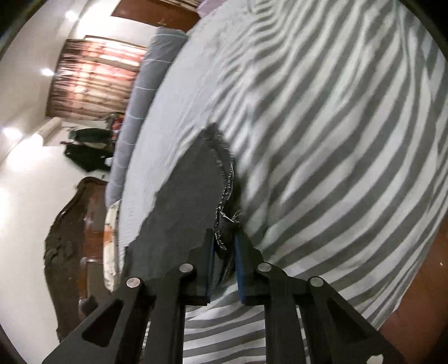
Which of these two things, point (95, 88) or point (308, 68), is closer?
point (308, 68)

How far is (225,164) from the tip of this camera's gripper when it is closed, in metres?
0.063

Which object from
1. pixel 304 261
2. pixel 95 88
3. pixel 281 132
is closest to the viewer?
pixel 304 261

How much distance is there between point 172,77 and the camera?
1.877 feet

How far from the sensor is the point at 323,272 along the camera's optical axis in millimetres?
77

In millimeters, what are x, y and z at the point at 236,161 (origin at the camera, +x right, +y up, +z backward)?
(11, 24, -145)

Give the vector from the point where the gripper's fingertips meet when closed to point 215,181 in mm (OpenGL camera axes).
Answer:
(-8, 44, -30)

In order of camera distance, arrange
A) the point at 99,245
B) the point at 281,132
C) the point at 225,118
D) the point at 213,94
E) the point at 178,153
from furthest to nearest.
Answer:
the point at 99,245 → the point at 178,153 → the point at 213,94 → the point at 225,118 → the point at 281,132

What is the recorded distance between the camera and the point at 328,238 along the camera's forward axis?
7.9 cm

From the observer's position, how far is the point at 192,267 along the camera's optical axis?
7.7 cm

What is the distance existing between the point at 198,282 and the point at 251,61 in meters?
0.203

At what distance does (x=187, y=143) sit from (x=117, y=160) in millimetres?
1146

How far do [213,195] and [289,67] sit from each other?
13.3 cm

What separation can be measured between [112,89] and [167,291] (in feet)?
12.688

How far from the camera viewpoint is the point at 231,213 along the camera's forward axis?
0.440ft

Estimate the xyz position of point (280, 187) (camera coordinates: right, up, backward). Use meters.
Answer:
(0.037, 0.001, -0.110)

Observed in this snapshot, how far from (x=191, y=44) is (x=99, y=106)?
3418 millimetres

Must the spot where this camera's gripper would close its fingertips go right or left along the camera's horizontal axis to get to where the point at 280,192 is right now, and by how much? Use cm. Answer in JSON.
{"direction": "right", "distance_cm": 3.6}

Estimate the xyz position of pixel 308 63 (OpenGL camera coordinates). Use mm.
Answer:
(65, 96, -92)

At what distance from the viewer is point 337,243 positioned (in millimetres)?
75

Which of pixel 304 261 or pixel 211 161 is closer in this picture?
pixel 304 261

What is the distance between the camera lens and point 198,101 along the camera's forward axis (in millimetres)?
238

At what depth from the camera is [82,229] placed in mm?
1294

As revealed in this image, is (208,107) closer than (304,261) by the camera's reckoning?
No

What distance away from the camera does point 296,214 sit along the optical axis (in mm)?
98

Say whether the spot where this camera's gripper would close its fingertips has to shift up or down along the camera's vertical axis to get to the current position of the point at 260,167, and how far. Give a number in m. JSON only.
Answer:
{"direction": "up", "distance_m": 0.053}

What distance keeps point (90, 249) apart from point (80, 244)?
0.131 meters
